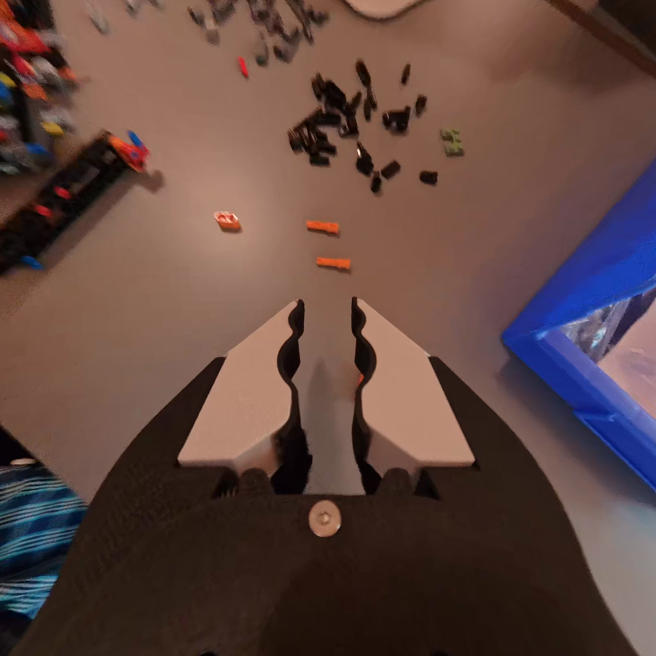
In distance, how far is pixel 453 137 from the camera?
234 millimetres

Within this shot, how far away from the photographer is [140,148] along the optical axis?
0.618ft

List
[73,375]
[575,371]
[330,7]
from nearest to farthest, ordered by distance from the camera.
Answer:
1. [575,371]
2. [73,375]
3. [330,7]

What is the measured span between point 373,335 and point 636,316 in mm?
222

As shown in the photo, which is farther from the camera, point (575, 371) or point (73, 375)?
point (73, 375)

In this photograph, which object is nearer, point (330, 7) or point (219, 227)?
point (219, 227)

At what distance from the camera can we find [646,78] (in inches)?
10.69

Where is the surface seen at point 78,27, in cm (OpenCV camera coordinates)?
(-20.4, -24.5, 22.5)

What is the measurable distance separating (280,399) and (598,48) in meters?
0.45

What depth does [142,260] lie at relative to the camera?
7.67 inches

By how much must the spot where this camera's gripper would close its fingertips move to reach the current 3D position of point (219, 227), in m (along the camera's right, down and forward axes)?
(-0.081, -0.060, 0.052)

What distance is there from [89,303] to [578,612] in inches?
9.97

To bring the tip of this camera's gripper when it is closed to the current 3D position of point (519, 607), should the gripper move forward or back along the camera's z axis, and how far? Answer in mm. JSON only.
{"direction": "back", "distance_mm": 112}

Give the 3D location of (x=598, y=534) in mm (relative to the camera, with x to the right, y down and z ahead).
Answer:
(185, 141, 189)

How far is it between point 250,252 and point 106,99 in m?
0.17

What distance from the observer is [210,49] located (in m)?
0.23

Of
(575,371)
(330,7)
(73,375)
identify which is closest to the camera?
(575,371)

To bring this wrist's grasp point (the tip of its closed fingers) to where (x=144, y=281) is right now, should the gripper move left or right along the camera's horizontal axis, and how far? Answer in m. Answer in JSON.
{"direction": "left", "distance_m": 0.129}

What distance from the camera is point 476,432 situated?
0.07m

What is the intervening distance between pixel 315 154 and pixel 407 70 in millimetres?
120

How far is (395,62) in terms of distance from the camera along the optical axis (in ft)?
0.81

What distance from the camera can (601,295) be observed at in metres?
0.13

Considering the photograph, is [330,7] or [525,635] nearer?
[525,635]

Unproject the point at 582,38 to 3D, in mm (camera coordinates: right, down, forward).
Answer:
(253, -289, 274)

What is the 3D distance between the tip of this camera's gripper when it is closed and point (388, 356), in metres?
0.07

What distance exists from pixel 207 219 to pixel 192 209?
1.3 centimetres

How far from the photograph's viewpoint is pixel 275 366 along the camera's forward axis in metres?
0.09
